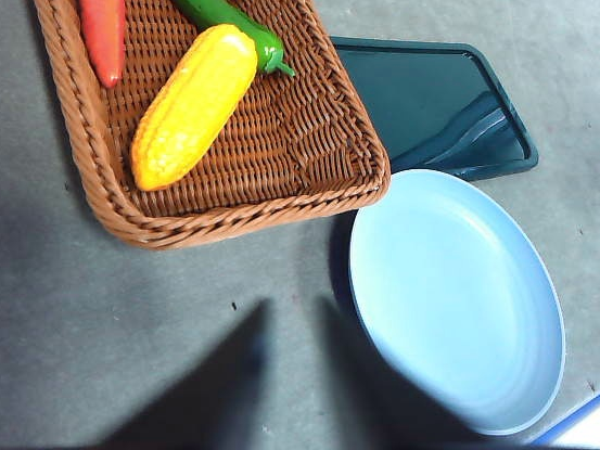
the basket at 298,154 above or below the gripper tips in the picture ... above
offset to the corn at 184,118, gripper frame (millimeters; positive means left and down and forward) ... (67, -8, 186)
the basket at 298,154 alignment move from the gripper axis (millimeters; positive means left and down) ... (-1, 34)
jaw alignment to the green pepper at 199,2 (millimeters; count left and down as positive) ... (74, -73)
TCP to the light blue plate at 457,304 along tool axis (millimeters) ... 235
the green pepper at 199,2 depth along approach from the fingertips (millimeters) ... 296
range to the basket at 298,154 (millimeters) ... 374
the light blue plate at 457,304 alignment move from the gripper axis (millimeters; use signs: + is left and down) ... (-129, 154)
